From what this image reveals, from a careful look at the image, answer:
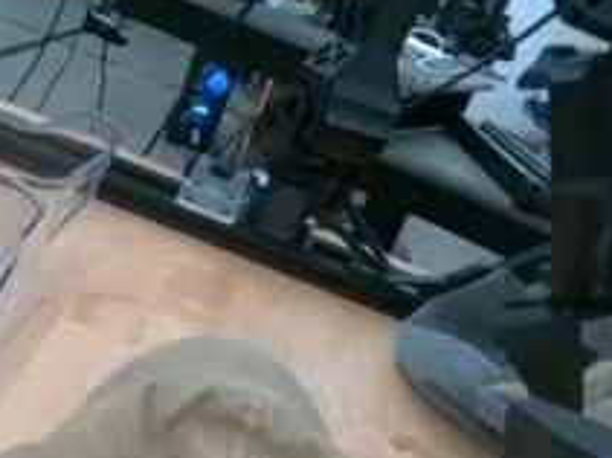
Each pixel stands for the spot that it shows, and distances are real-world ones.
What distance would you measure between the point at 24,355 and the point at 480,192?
0.724 metres

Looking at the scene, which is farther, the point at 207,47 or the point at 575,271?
the point at 207,47

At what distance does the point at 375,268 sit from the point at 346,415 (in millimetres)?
263

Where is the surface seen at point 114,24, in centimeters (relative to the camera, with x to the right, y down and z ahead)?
(-27.7, -29.4, 133.7)

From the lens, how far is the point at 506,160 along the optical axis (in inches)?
46.48

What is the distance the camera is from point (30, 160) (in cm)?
75.5

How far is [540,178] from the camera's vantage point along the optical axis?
1115 mm

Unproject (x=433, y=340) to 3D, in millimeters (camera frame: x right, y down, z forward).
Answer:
(81, 75, 643)

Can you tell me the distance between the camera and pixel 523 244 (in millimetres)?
1085

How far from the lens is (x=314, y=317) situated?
0.689 metres

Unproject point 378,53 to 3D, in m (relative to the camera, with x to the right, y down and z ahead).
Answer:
(0.050, -0.130, 0.725)

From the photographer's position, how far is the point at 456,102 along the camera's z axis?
1.372 metres

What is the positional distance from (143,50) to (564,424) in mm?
1346

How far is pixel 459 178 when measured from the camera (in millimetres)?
1119

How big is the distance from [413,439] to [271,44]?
69.4cm

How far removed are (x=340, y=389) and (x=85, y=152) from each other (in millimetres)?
331

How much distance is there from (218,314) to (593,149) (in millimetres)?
253

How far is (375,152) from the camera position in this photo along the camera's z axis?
75.4 centimetres

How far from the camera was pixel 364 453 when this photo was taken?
524mm
